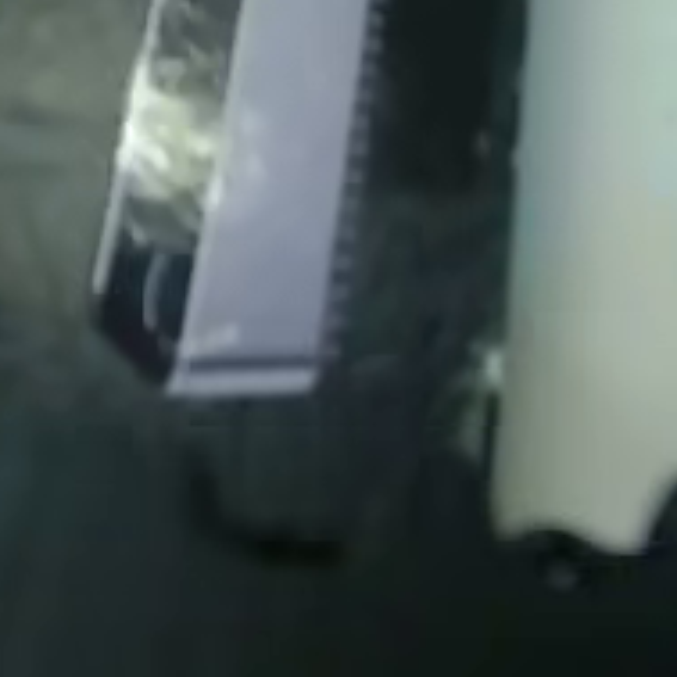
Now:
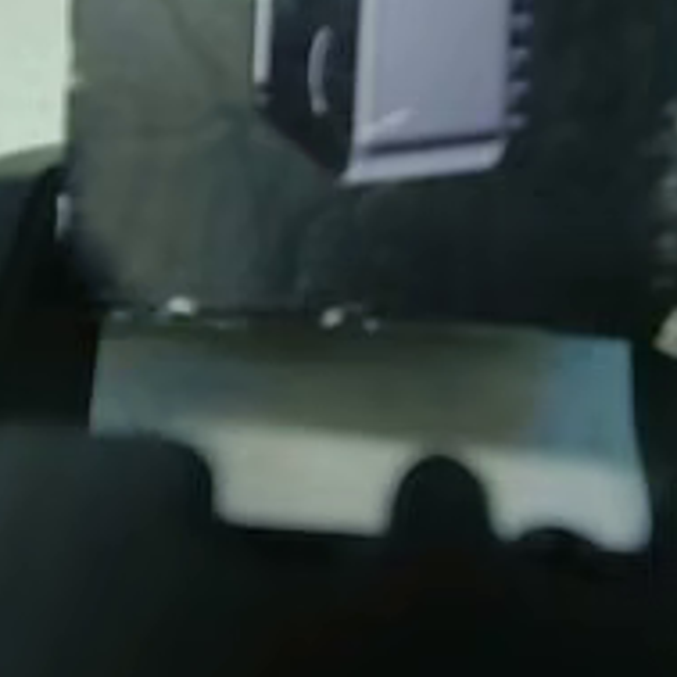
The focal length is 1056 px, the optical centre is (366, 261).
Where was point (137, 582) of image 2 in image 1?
on the gripper
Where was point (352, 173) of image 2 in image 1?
moved
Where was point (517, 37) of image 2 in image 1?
moved
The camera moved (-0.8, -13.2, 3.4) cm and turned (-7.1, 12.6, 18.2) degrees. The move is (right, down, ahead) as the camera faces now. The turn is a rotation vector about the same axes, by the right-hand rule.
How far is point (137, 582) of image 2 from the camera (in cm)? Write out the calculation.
In image 1: it moves with the camera, so can't triangulate
Depth by eye ≈ 5.3 cm
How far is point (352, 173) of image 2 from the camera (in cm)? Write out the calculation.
In image 1: it moved, so can't triangulate
Depth by eye ≈ 9.3 cm
